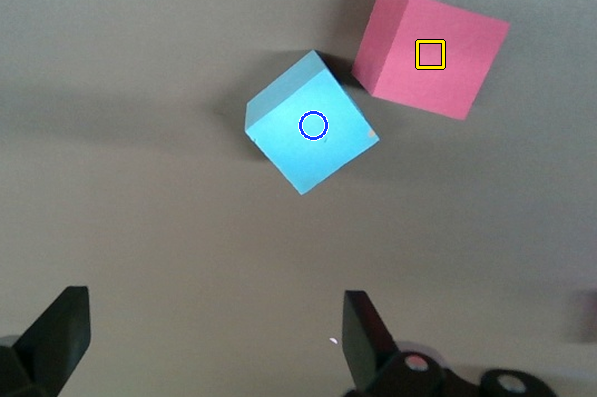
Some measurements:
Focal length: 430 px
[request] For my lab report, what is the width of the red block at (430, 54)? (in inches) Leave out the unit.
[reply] 3.2
